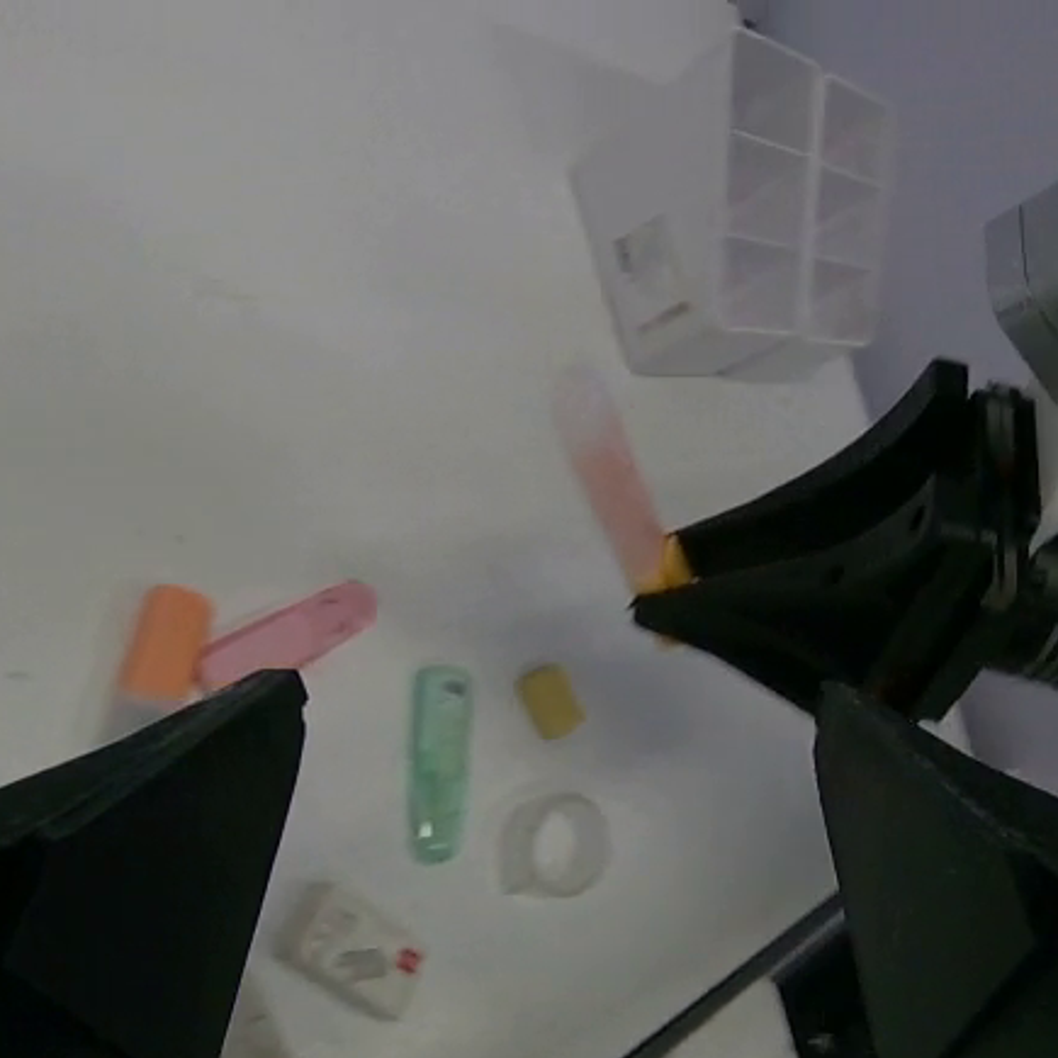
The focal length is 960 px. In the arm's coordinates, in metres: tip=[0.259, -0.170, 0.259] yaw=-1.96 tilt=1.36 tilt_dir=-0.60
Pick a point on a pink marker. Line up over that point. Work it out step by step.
Pink marker: at (290, 638)
Where the gripper would land: (64, 845)
Offset right in the picture: about 0.063 m
Offset up in the picture: about 0.085 m
Picture right, in the arm's axes = (cos(yaw), sin(yaw)) = (cos(-1.96), sin(-1.96)) = (-0.379, -0.925)
Picture up, in the arm's axes = (-sin(yaw), cos(yaw)) = (0.925, -0.379)
Move = offset right * picture right + offset up * picture up = 0.063 * (-0.379, -0.925) + 0.085 * (0.925, -0.379) = (0.055, -0.090) m
Goal = tip + move = (0.259, -0.170) + (0.055, -0.090) = (0.314, -0.260) m
Distance to move = sqrt(0.055^2 + (-0.090)^2) = 0.105 m
Lined up already (within 0.02 m)? 0.105 >= 0.02, so no
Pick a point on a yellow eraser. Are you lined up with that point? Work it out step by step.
Yellow eraser: at (546, 687)
Where the gripper would land: (64, 845)
Offset right in the picture: about 0.198 m
Offset up in the picture: about 0.094 m
Picture right, in the arm's axes = (cos(yaw), sin(yaw)) = (cos(-1.96), sin(-1.96)) = (-0.379, -0.925)
Picture up, in the arm's axes = (-sin(yaw), cos(yaw)) = (0.925, -0.379)
Move = offset right * picture right + offset up * picture up = 0.198 * (-0.379, -0.925) + 0.094 * (0.925, -0.379) = (0.012, -0.219) m
Goal = tip + move = (0.259, -0.170) + (0.012, -0.219) = (0.271, -0.389) m
Distance to move = sqrt(0.012^2 + (-0.219)^2) = 0.219 m
Lined up (within 0.02 m)? 0.219 >= 0.02, so no
